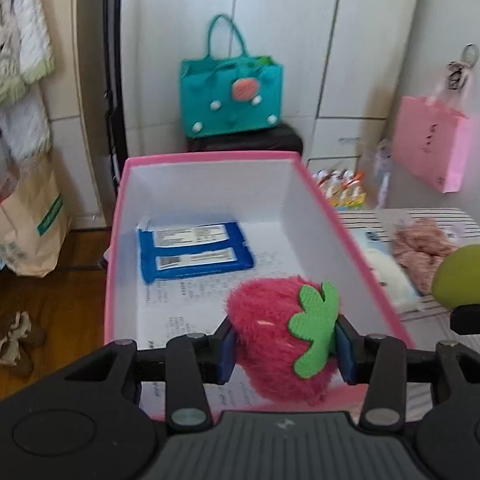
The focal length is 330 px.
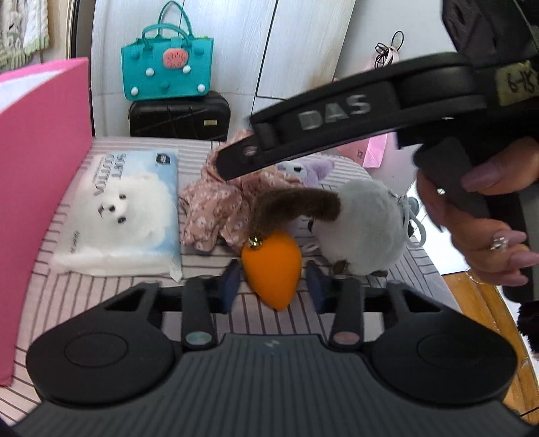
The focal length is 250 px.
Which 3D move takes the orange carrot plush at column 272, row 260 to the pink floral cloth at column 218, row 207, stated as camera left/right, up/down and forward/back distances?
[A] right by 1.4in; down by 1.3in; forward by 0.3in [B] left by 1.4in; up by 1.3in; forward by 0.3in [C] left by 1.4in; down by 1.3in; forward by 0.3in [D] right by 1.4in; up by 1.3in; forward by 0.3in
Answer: [B] left by 1.4in; up by 1.3in; forward by 0.3in
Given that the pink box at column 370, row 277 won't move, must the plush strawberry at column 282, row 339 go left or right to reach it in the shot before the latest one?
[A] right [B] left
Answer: [A] right
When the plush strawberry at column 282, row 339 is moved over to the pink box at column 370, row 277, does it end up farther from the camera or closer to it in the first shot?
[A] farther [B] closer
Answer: [A] farther
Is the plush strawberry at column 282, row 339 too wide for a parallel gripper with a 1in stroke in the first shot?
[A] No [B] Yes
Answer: [B] Yes
